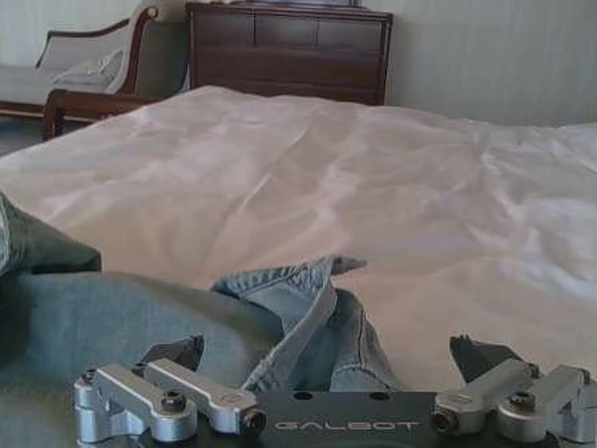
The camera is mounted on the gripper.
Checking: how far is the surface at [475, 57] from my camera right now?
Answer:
10.6 ft
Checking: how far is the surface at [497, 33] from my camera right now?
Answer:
10.4 ft
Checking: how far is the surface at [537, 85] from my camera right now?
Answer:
10.6 ft
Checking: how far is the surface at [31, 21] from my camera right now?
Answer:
12.0 ft
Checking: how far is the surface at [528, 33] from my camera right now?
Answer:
10.3 ft
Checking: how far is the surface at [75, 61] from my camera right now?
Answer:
11.7 ft
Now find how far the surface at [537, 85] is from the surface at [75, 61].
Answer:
10.0 ft
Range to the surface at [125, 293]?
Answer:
1.3 ft
